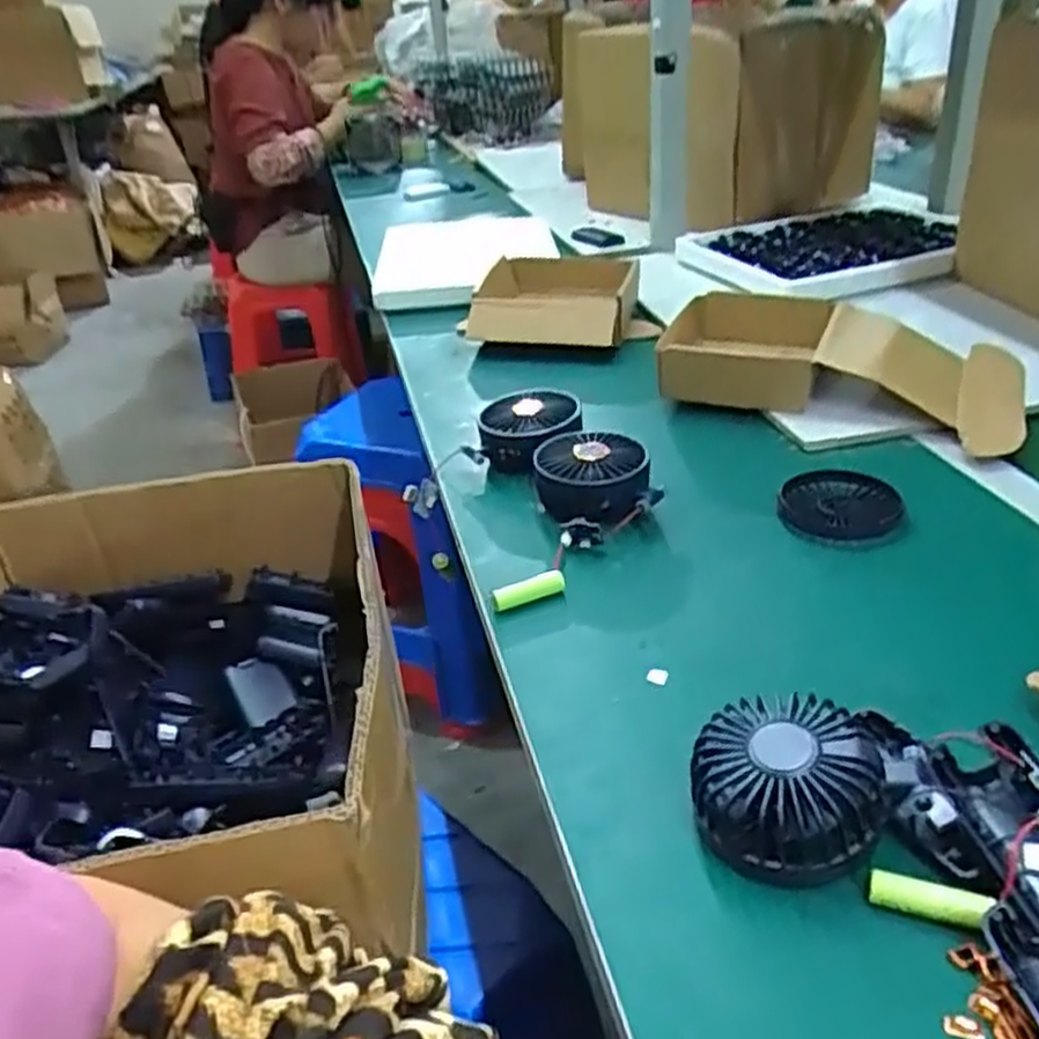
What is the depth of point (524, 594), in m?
0.592
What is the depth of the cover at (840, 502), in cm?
66.9
